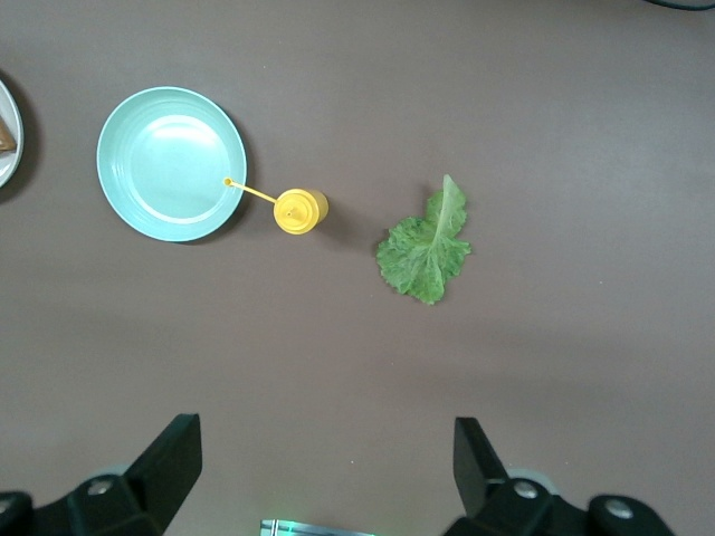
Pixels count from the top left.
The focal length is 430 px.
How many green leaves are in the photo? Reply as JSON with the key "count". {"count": 1}
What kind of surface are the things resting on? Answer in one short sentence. They are resting on a plain, smooth grey-brown surface.
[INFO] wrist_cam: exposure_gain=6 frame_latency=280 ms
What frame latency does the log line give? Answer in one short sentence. The frame latency is 280 ms.
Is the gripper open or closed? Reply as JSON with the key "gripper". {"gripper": "open"}
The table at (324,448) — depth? 657 millimeters
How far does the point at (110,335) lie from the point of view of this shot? 634 millimeters
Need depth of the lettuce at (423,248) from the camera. 586 millimeters
